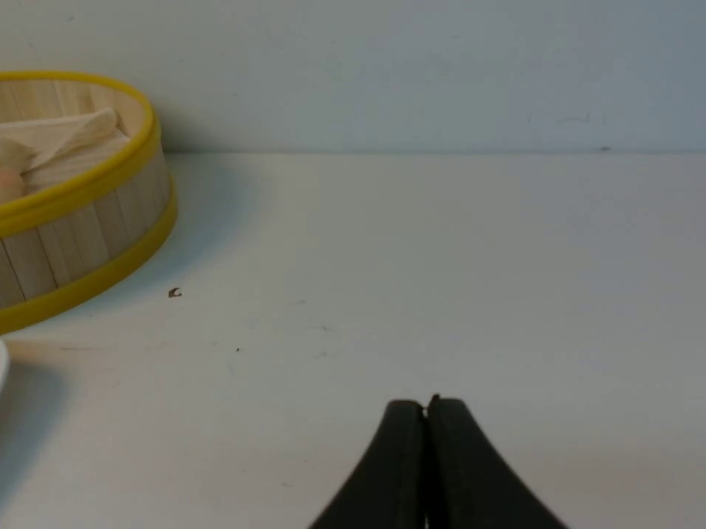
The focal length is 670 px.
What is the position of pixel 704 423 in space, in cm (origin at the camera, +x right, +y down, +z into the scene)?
(16.4, 7.4, 30.0)

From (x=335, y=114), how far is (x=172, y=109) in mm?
134

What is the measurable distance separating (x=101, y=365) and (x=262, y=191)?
0.202 metres

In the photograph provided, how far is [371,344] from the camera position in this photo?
0.364 m

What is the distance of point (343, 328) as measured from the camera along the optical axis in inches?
14.82

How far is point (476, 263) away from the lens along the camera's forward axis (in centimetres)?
42.2

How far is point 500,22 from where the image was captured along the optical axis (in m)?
0.492

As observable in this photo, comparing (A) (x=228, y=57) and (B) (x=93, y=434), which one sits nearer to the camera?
(B) (x=93, y=434)

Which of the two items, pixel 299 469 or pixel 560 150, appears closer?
pixel 299 469

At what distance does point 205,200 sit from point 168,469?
0.834ft

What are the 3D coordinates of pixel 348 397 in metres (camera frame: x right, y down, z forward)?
(-0.002, 0.066, 0.332)

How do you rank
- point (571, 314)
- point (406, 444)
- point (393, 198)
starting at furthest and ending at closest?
1. point (393, 198)
2. point (571, 314)
3. point (406, 444)

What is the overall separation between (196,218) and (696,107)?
39.5cm

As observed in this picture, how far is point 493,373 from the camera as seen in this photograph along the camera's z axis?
1.108 ft

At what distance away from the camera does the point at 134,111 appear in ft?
1.674

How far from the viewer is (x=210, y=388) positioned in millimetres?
345

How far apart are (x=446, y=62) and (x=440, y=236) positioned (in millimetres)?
151

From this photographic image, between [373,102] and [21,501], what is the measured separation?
374 mm

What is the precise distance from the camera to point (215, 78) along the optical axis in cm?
54.5

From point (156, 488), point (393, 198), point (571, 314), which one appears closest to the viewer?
point (156, 488)

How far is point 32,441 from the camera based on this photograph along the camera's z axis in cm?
32.3

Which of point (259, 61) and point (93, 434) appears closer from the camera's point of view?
point (93, 434)

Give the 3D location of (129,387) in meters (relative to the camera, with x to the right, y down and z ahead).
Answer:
(-0.113, 0.063, 0.349)
